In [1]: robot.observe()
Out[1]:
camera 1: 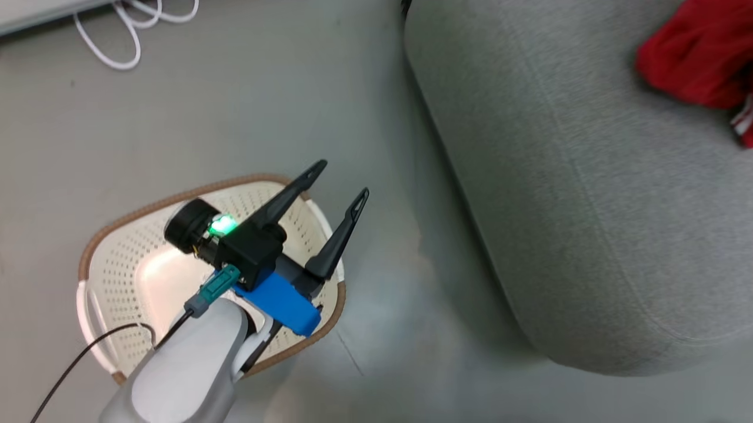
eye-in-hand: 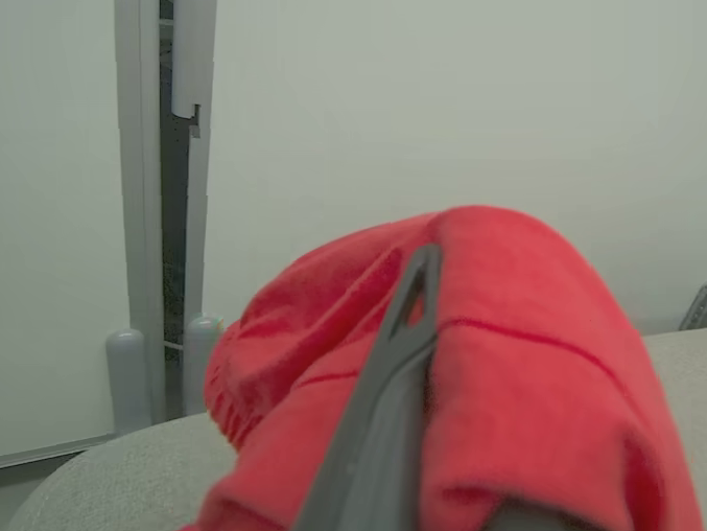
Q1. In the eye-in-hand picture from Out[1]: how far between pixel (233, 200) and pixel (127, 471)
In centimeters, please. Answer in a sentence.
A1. Pixel (127, 471) lies at a distance from pixel (233, 200) of about 28.5 centimetres.

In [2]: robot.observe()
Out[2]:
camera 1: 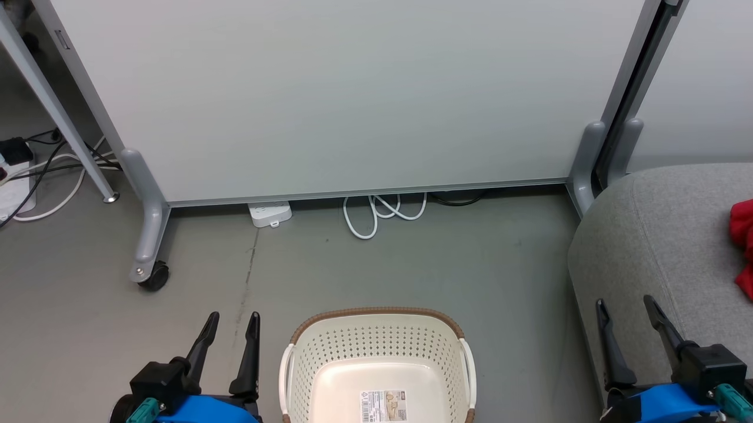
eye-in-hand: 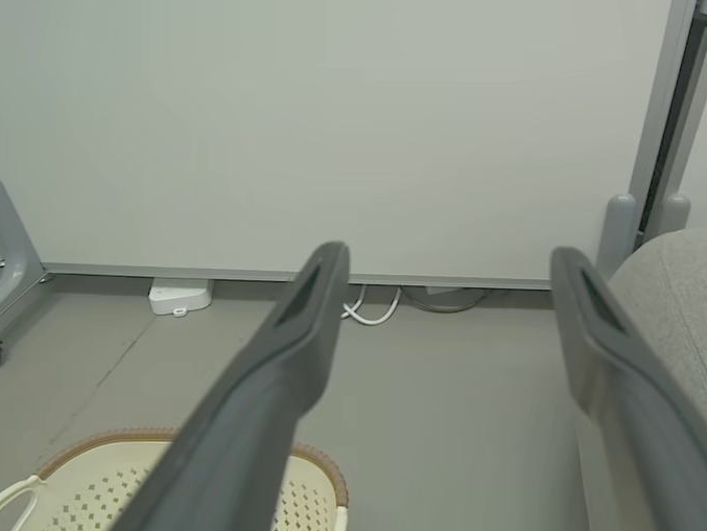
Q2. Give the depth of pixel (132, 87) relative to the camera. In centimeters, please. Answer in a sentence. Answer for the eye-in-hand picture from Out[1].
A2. Measured from the camera, pixel (132, 87) is 47.4 centimetres away.

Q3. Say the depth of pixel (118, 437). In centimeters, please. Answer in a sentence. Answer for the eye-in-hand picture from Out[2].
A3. The range from the camera to pixel (118, 437) is 53.6 centimetres.

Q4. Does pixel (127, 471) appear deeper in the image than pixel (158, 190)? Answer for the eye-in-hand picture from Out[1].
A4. No

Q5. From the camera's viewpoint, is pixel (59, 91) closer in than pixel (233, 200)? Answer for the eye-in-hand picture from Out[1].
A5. Yes

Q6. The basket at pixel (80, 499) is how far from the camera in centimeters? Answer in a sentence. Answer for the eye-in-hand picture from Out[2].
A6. The basket at pixel (80, 499) lies at roughly 55.0 centimetres from the camera.

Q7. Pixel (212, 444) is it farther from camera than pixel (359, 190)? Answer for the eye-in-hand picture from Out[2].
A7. No

